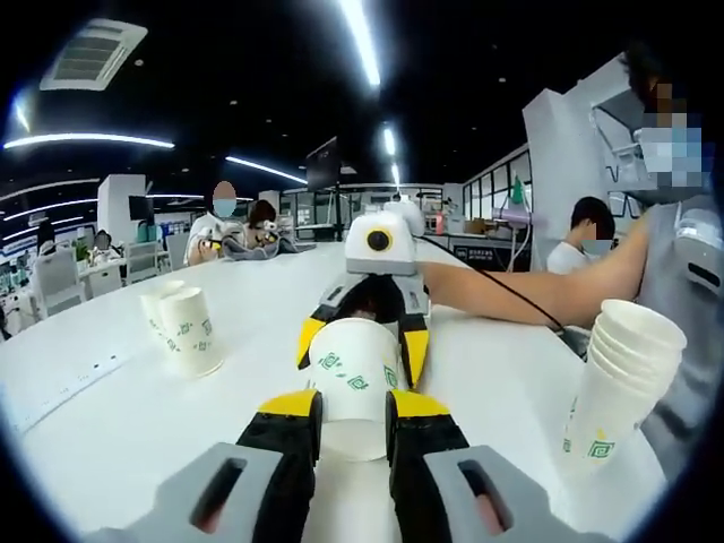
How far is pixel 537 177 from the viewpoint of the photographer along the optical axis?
206.7 cm

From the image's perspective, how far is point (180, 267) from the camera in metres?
1.273

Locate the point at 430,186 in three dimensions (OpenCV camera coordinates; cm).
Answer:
(174.1, -242.5, 540.4)

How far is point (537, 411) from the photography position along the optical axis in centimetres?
13.4

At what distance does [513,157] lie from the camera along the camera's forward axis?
3.590 metres

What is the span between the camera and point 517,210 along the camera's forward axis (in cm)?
219.3

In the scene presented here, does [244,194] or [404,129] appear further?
[244,194]

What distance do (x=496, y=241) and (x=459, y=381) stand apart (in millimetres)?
2989

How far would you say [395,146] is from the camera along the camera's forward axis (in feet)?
14.086

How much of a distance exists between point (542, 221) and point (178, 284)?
313.1 cm

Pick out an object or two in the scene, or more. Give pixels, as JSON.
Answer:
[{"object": "white desk", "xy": [101, 419]}]

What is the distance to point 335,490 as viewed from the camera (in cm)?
9.7

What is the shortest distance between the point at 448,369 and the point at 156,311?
0.323 metres

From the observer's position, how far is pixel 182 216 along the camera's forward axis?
4.699 meters

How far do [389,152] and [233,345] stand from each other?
536.5cm

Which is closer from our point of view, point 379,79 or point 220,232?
point 220,232

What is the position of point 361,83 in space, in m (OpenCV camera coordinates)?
(0.018, -2.419, 2.134)

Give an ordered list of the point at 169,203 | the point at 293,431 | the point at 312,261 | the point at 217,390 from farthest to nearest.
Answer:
the point at 169,203, the point at 312,261, the point at 217,390, the point at 293,431
